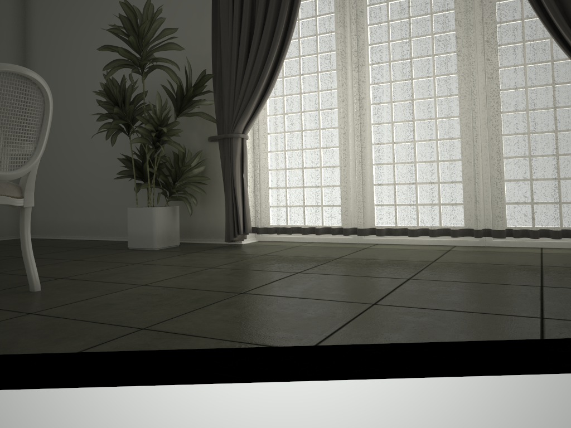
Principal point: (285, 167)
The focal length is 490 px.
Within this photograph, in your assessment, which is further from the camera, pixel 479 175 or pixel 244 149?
pixel 244 149

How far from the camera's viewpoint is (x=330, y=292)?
2.18 metres

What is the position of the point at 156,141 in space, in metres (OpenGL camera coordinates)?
(-1.06, 0.22, -4.05)

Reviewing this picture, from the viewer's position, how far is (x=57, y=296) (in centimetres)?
227

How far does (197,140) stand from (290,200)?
46.6 inches

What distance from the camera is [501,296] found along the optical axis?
2.01 metres

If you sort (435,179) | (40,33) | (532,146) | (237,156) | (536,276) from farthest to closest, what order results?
(40,33) > (237,156) > (435,179) > (532,146) > (536,276)

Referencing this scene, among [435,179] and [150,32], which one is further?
[150,32]

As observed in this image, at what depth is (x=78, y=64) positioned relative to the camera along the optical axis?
543cm

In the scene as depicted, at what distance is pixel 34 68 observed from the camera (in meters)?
5.77

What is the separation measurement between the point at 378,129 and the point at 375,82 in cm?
36

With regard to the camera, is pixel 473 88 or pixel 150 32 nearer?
pixel 473 88

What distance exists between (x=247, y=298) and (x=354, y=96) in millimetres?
2185

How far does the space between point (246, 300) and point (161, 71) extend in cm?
336

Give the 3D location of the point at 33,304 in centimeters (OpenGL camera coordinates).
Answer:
(-108, -59, -211)

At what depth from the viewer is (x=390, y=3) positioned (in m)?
3.75

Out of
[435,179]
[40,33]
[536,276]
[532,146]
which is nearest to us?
[536,276]

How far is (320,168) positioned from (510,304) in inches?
88.5

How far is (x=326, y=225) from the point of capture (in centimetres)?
400

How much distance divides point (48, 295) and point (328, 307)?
133 cm

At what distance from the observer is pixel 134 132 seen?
501cm

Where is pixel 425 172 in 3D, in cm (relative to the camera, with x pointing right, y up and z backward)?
(104, -4, -364)

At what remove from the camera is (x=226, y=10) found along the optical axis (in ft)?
14.0
